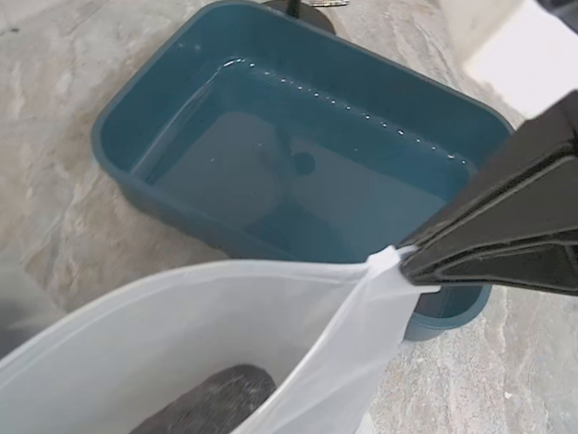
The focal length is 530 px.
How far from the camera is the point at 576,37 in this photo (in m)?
0.10

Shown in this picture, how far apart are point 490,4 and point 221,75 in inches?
19.67

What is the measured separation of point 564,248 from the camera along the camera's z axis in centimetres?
19.1

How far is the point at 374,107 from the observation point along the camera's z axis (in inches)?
22.50

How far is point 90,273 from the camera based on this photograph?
1.496 feet

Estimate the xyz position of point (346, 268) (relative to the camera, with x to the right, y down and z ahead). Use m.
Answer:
(0.024, 0.019, 0.208)

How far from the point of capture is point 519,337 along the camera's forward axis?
45.9 centimetres

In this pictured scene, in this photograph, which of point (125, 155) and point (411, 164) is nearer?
point (125, 155)

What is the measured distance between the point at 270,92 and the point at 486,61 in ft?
1.61

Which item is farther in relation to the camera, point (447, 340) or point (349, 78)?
point (349, 78)

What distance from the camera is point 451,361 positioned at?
1.455ft

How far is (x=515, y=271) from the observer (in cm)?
19.9

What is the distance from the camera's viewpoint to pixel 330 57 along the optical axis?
562mm

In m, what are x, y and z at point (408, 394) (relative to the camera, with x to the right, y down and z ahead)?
(0.100, 0.134, 0.428)

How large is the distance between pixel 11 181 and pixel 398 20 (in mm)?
470

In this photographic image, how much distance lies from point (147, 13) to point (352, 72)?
0.25 metres

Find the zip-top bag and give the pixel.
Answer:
(194, 336)

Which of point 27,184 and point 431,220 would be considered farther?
point 27,184
